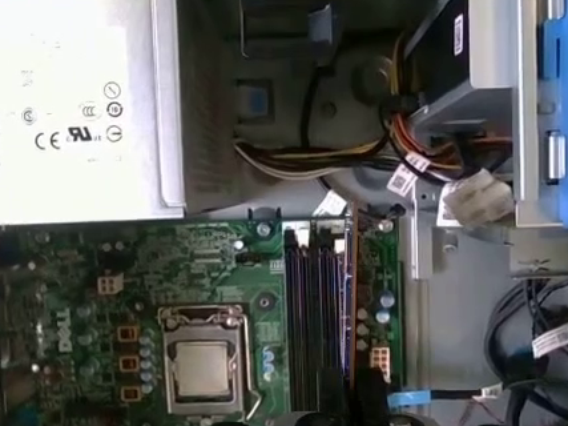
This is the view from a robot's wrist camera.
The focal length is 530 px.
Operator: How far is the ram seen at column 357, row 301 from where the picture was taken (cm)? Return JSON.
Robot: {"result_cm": 30.5}
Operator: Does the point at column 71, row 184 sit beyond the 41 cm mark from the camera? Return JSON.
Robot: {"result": false}
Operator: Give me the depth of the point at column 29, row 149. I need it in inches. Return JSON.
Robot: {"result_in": 6.7}
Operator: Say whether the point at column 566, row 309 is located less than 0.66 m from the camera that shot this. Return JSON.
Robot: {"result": true}
